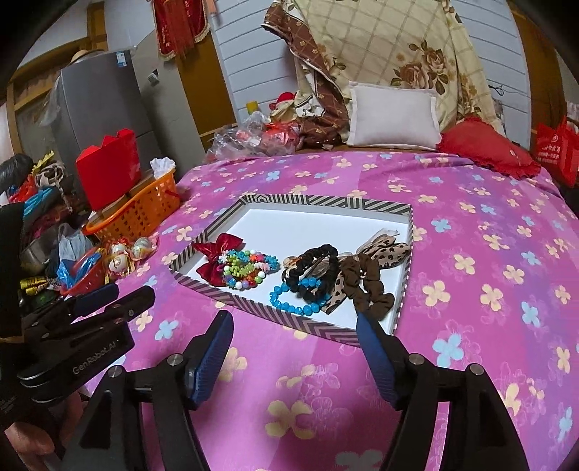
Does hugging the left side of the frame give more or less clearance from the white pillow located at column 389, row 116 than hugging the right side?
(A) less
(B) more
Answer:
B
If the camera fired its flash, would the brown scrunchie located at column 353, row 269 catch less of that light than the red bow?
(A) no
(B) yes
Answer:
A
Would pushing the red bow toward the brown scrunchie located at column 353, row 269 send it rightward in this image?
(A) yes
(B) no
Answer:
A
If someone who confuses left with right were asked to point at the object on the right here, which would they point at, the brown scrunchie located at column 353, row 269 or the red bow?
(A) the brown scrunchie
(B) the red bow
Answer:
B
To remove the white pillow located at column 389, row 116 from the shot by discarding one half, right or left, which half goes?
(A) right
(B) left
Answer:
A
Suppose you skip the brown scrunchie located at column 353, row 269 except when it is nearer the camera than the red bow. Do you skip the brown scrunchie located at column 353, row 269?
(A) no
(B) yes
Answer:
A
